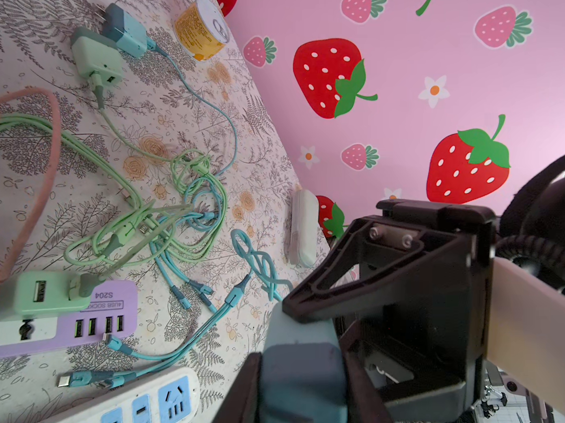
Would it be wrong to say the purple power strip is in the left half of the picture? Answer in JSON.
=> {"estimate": "no"}
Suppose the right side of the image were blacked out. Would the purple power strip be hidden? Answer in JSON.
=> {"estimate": "no"}
